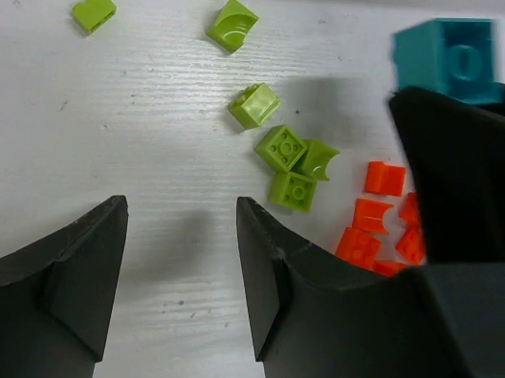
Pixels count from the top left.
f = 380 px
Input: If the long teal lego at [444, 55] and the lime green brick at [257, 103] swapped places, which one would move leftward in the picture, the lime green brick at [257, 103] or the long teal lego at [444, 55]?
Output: The long teal lego.
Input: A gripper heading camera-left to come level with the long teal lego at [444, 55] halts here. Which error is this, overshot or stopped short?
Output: Overshot.
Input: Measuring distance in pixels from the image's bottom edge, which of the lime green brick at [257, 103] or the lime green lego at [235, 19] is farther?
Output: The lime green lego.
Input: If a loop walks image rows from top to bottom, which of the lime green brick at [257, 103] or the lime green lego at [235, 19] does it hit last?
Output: The lime green brick.
